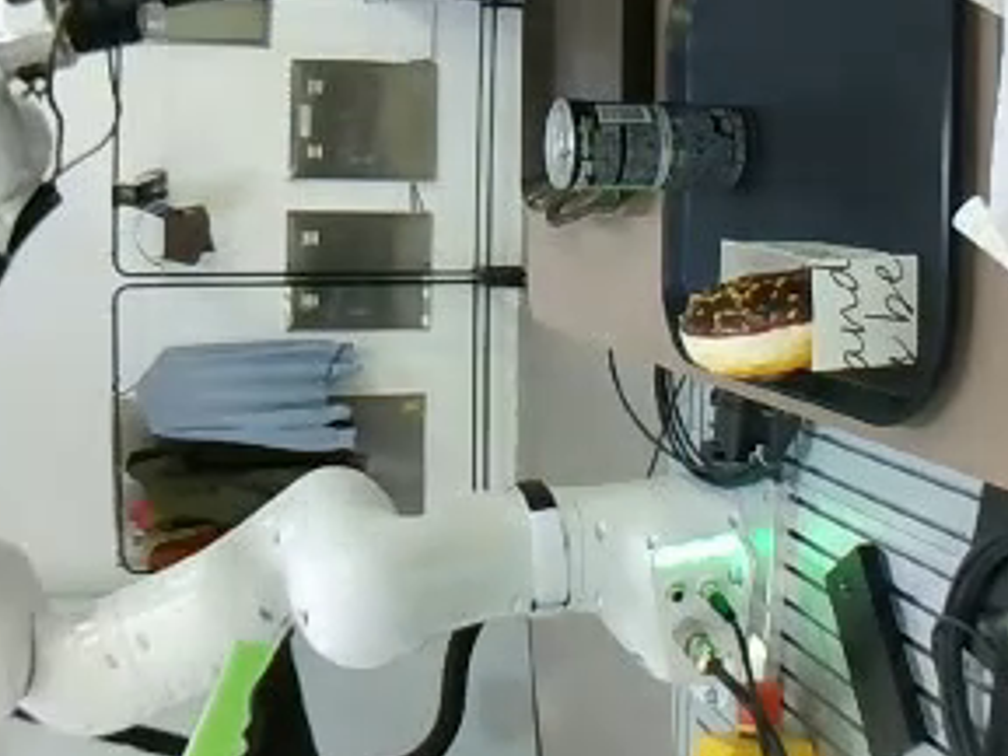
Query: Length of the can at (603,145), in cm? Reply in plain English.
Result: I'd put the can at (603,145) at 12.4 cm.
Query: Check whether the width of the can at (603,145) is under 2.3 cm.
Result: nope
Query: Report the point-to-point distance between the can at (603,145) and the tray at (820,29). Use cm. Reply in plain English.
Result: roughly 13.8 cm
